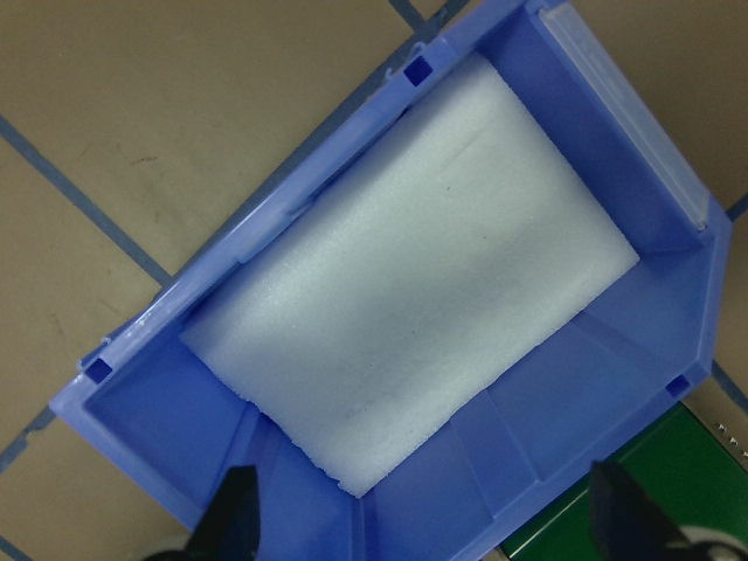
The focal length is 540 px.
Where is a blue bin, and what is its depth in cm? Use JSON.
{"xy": [144, 400], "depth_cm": 28.2}
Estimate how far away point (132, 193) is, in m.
0.357
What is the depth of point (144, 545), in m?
0.411
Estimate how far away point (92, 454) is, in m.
0.394
